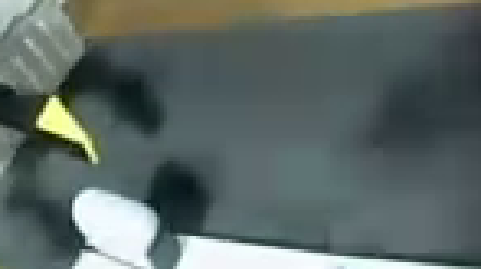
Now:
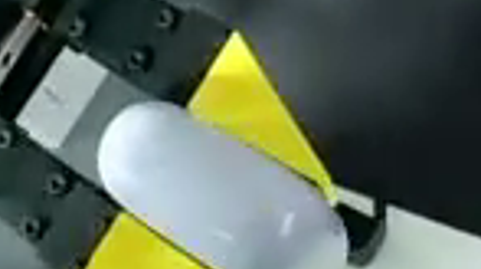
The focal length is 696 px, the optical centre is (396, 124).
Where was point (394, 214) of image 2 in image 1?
[197, 234]
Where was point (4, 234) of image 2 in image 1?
out of view
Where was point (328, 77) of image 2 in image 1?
[159, 151]
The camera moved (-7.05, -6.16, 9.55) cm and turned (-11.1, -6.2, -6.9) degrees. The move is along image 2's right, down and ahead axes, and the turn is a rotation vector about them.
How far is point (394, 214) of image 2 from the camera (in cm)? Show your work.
Match in image 1: (197, 234)
Lens distortion: too large to triangulate
Depth: about 29.0 cm
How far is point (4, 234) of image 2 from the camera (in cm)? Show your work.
Match in image 1: out of view, so can't triangulate
Depth: about 39.4 cm
